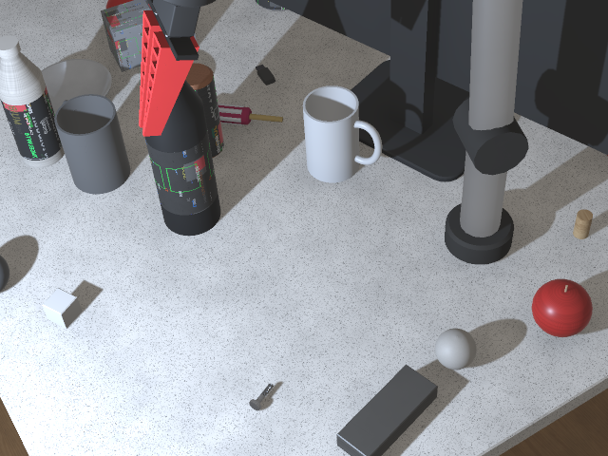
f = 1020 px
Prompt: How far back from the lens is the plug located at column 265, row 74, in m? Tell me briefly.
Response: Depth: 1.51 m.

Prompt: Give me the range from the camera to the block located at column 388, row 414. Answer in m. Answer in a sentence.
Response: The depth is 1.10 m.

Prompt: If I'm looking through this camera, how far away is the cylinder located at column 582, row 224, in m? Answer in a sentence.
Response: It's roughly 1.26 m from the lens.

